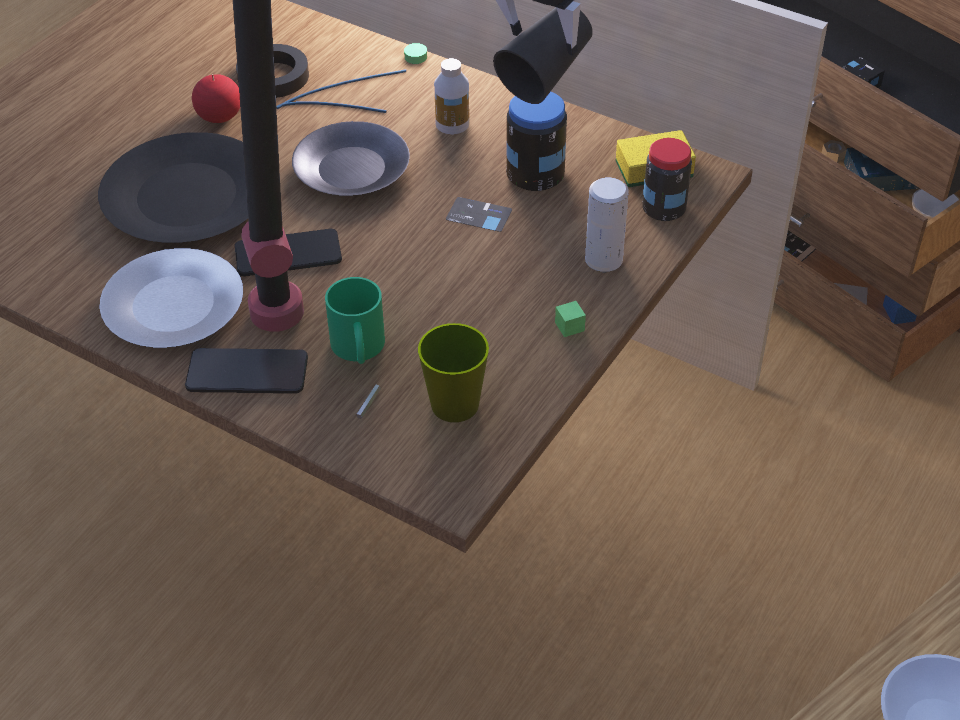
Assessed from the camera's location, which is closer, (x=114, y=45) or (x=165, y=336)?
(x=165, y=336)

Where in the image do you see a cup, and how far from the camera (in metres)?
(539,57), 1.779 metres

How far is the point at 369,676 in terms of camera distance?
93.54 inches

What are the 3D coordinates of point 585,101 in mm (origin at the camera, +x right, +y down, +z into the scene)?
(184, -451, 2562)

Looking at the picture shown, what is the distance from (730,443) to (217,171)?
1.084 metres

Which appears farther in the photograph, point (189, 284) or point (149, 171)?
point (149, 171)

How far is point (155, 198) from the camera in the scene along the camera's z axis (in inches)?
85.42

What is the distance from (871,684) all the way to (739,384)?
5.160 ft

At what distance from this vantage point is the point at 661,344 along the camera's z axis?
285.7cm

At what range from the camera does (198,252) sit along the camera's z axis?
2069 millimetres

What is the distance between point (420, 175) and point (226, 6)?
1.883 ft

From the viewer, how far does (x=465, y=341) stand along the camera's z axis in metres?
1.855

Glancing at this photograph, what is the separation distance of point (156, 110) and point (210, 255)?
1.255ft

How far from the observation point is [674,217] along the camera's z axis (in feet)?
6.963

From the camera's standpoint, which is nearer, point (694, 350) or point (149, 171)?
point (149, 171)

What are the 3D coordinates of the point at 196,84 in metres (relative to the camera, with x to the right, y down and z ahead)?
(-0.438, -0.426, 2.270)

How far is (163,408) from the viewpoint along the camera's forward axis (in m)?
2.778

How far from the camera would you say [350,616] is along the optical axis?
245.5 centimetres
